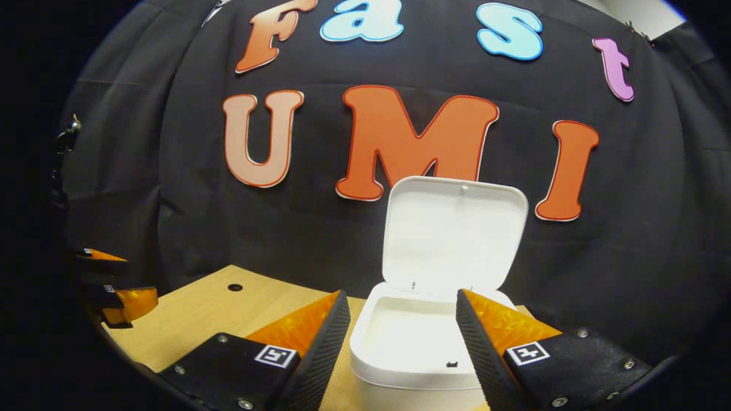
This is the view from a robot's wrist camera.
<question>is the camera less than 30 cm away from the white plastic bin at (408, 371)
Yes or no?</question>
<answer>Yes.</answer>
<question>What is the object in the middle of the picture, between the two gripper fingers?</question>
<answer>It is a white box with its lid open.</answer>
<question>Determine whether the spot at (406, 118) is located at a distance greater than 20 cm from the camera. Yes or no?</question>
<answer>Yes.</answer>
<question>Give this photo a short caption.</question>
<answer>Gripper over an open white container</answer>
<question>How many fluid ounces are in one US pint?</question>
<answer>There are 16 US fluid ounces in one US pint.</answer>
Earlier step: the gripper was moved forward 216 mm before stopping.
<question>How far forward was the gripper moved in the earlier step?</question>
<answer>216 mm</answer>
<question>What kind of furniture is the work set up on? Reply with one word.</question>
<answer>Table</answer>
